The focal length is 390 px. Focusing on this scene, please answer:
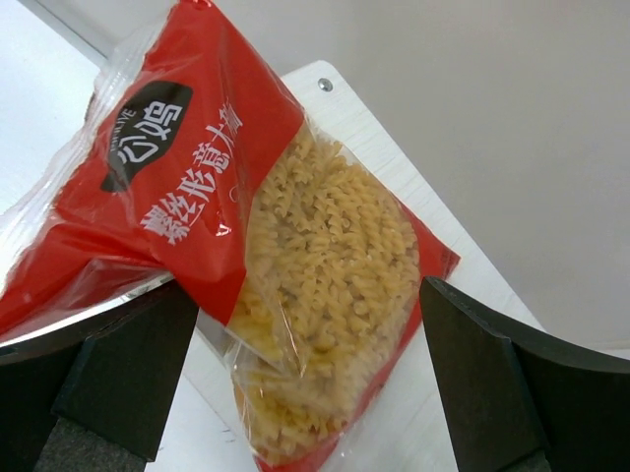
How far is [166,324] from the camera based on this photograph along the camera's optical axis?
0.120 m

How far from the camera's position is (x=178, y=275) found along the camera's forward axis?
0.368 ft

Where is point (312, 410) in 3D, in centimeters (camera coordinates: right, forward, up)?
(-0.5, 16.1, -7.5)

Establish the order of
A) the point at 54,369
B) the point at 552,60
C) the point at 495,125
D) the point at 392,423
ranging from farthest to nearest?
1. the point at 495,125
2. the point at 552,60
3. the point at 392,423
4. the point at 54,369

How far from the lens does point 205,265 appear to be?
0.116 m

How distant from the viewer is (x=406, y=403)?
0.239 meters

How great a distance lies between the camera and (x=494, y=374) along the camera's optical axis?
0.085 meters

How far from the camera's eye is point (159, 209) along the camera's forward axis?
11.8cm

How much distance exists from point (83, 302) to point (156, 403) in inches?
1.56

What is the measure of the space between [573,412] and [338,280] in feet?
0.396

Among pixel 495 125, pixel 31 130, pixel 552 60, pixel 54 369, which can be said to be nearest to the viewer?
pixel 54 369

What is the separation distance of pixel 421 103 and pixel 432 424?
343 mm

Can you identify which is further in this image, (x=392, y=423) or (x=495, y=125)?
(x=495, y=125)

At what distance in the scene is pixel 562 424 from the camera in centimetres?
6.2

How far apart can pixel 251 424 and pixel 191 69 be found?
14.2cm

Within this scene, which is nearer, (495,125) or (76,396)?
(76,396)

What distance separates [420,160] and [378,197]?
305 mm

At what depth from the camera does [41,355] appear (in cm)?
7.1

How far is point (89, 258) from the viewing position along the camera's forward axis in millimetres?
112

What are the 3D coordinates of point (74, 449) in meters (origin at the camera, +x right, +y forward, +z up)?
(-0.050, 0.077, -0.044)

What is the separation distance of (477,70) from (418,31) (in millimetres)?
75

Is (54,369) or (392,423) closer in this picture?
(54,369)

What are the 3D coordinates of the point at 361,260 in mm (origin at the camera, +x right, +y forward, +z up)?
(18, 185, -13)
